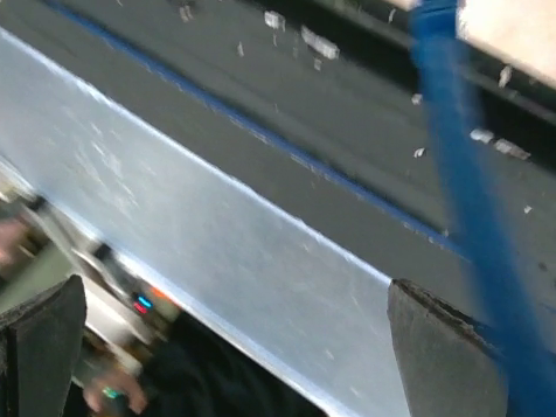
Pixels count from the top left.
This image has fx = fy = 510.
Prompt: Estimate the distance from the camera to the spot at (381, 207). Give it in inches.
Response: 8.5

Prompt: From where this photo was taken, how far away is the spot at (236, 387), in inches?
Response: 33.0

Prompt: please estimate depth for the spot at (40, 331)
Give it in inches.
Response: 4.3

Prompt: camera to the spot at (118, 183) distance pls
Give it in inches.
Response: 16.5

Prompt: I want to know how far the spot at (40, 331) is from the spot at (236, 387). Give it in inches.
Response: 30.6

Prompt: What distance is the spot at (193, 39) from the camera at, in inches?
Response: 8.1

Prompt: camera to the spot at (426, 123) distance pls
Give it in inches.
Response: 6.6

